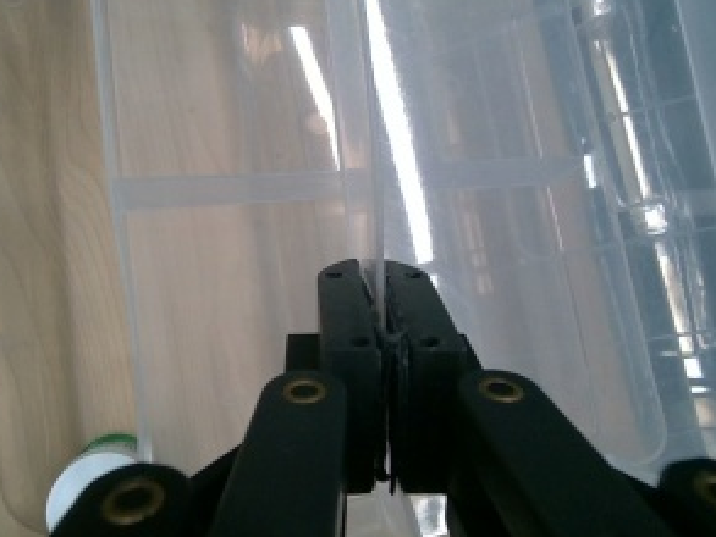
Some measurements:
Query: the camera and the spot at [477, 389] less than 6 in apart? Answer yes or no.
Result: Yes
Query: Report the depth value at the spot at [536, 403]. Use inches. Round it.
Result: ~3 in
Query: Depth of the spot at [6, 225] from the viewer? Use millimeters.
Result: ~254 mm
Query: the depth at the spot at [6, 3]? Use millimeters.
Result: ~271 mm
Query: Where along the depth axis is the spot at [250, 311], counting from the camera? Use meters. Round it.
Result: ~0.29 m
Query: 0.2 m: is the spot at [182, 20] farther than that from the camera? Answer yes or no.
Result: Yes
